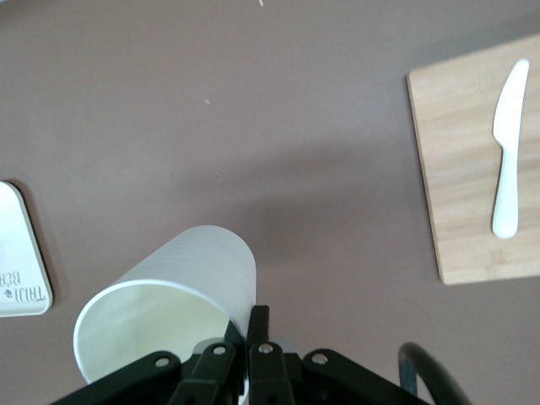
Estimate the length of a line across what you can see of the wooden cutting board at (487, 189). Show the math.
True size ≈ 23.7 cm
Endpoints: (473, 53), (497, 278)
Size in pixels = √((497 - 473)² + (278 - 53)²) = 226 px
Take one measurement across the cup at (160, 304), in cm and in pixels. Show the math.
True size ≈ 9.3 cm
Endpoints: (73, 340), (255, 267)
Size in pixels = √((255 - 73)² + (340 - 267)²) = 196 px
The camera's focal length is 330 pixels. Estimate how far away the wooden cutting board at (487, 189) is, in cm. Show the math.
Distance = focal length × true size / size in pixels = 330 × 23.7 / 226 = 34.6 cm
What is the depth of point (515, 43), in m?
0.308
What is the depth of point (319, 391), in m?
0.105
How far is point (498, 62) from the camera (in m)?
0.314
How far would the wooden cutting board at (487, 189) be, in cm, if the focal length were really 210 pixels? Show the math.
Distance = focal length × true size / size in pixels = 210 × 23.7 / 226 = 22.0 cm
